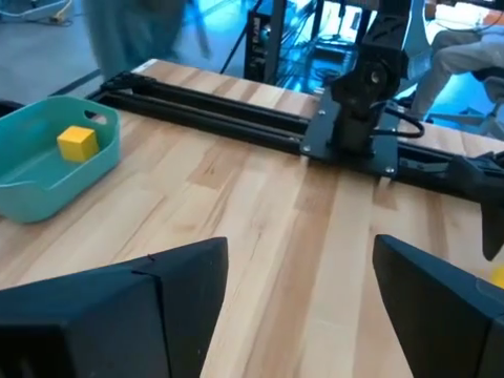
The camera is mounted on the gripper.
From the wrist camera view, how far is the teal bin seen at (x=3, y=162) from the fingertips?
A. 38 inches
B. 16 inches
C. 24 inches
B
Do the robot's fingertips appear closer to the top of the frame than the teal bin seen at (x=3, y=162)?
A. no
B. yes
A
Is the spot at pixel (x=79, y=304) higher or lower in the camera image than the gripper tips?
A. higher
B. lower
B
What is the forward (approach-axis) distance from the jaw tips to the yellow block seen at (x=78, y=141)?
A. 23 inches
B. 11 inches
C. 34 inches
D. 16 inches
B
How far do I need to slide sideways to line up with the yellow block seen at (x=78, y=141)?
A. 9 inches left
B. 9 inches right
A
